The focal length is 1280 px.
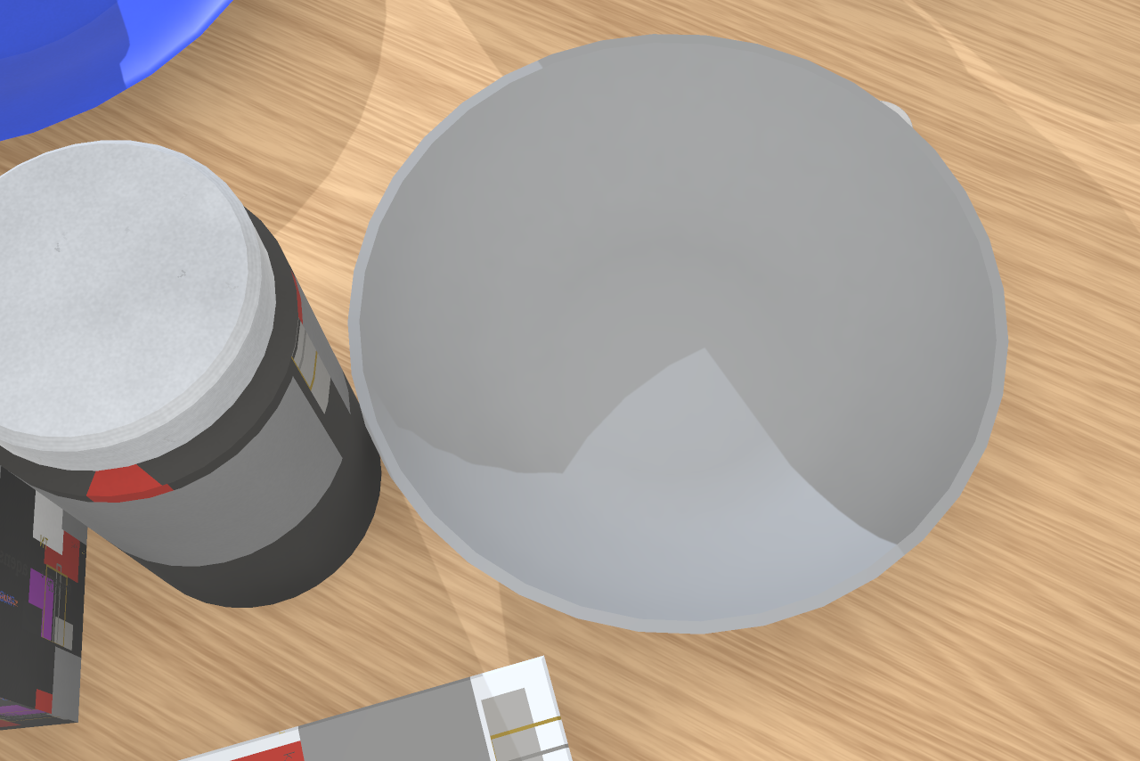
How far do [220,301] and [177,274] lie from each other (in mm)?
10

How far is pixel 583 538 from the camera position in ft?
1.08

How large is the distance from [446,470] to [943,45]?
208 millimetres

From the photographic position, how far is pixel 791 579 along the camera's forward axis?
12.30 inches

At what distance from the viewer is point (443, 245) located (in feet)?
1.17

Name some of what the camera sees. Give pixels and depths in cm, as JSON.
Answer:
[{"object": "jar", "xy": [175, 376], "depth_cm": 22.6}]

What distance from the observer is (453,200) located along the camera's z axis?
14.06 inches

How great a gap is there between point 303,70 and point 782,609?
22.6cm

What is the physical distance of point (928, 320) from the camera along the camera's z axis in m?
0.34

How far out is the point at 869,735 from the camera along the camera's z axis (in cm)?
32.2

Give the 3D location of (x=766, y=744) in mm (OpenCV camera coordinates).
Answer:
(50, 92, 322)

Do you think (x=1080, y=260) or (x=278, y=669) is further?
(x=1080, y=260)

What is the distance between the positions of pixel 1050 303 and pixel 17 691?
0.29m

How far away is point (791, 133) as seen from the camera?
36.4cm

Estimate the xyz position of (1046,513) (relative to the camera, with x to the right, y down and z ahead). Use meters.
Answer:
(0.128, 0.036, 0.343)

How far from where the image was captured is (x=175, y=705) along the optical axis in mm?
330

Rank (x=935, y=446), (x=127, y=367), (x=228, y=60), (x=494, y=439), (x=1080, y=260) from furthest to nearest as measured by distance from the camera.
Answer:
(x=228, y=60) > (x=1080, y=260) > (x=494, y=439) > (x=935, y=446) > (x=127, y=367)

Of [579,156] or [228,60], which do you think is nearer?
[579,156]
